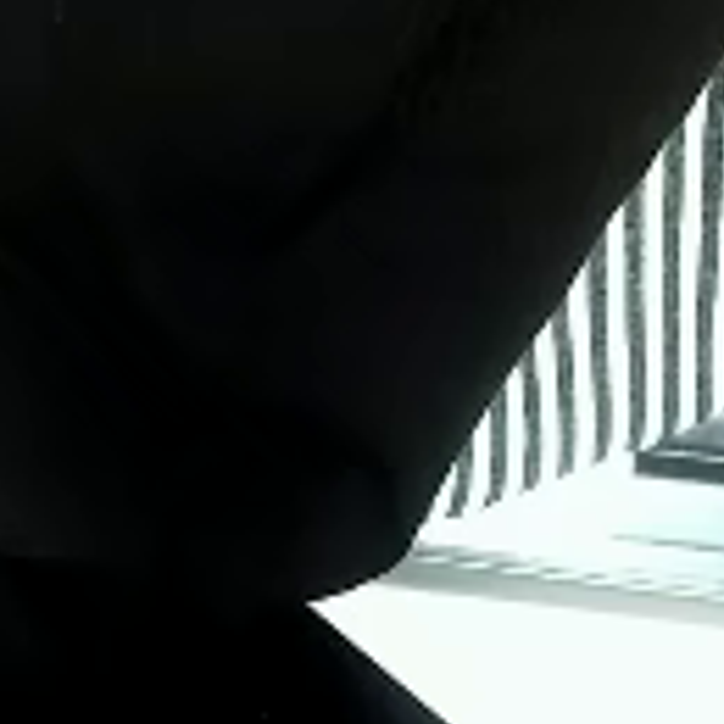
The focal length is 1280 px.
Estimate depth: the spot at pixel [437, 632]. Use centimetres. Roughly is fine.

40

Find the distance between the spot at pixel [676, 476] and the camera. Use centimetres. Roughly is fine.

37

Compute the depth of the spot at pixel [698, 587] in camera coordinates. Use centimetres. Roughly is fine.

39

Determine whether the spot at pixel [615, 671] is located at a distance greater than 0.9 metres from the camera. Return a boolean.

False

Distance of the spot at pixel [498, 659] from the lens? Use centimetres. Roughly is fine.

41

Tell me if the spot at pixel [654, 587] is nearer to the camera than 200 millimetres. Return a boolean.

False

